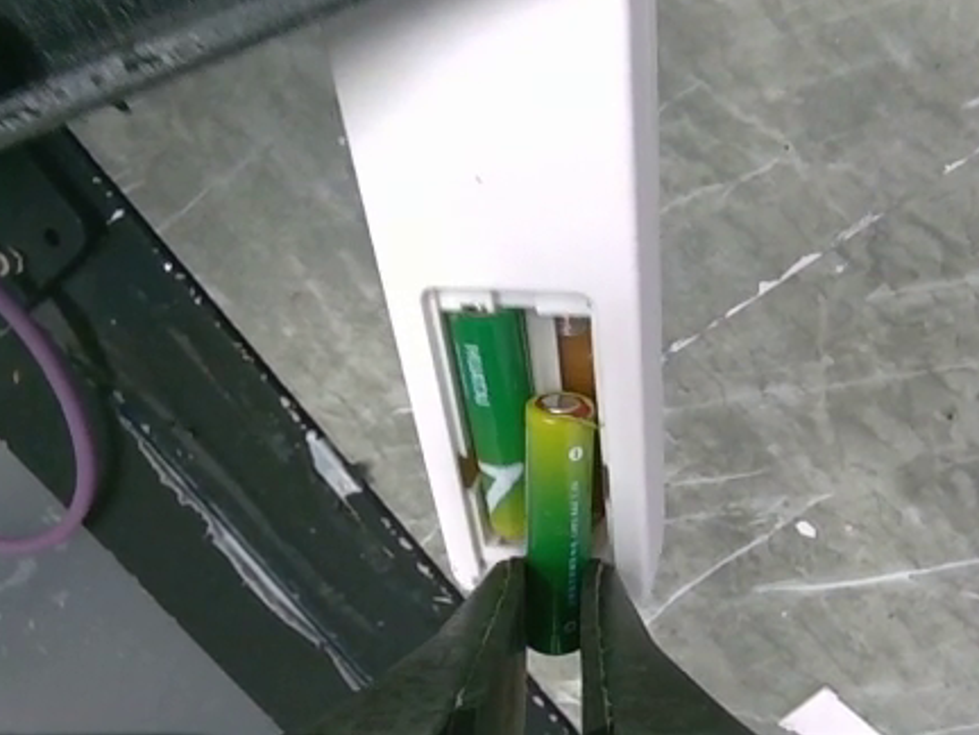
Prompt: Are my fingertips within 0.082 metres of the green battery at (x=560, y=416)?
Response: yes

